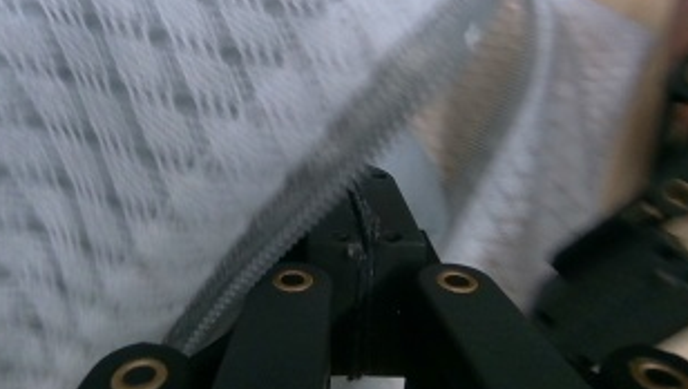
If I'm looking through this camera, how far away is the spot at pixel 144,354 (cm)? Roughly is fine. Return JSON. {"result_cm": 6}
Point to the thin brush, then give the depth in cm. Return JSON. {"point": null, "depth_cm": null}
